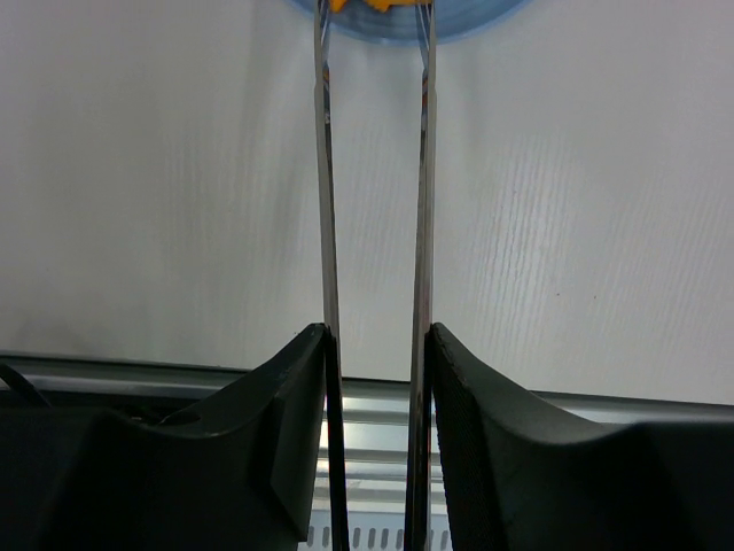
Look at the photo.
At what distance from the camera does the spot at (x=14, y=365) appear? -> around 27.6 centimetres
At what distance from the camera does the spot at (x=210, y=53) appear? -> around 24.1 centimetres
At what distance from the camera does the spot at (x=351, y=132) appear? -> around 25.6 centimetres
